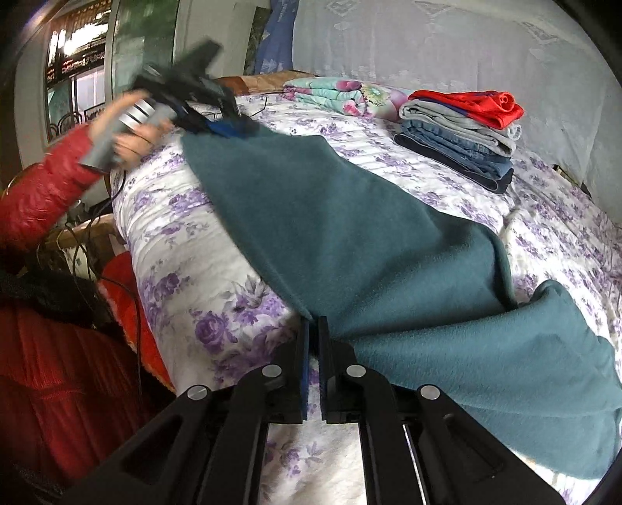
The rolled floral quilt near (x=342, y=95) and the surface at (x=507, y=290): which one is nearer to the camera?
surface at (x=507, y=290)

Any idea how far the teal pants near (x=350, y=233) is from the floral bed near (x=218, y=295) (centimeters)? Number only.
9.3

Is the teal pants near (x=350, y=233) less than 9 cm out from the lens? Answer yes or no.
No

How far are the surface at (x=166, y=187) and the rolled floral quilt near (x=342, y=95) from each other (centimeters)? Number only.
58.0

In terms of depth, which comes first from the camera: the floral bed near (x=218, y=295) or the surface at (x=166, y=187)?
floral bed near (x=218, y=295)

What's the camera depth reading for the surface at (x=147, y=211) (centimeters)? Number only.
18.3

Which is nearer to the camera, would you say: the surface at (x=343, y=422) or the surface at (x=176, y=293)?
surface at (x=343, y=422)

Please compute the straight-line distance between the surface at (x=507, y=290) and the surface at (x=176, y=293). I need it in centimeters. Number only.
22.8

